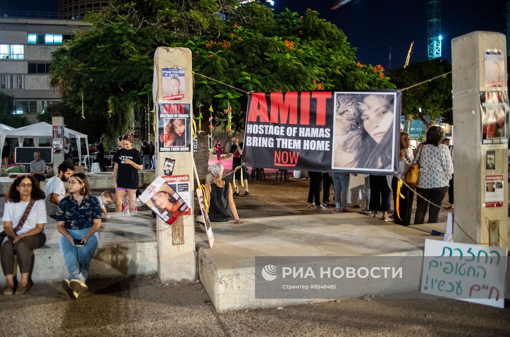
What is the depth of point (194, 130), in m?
5.82
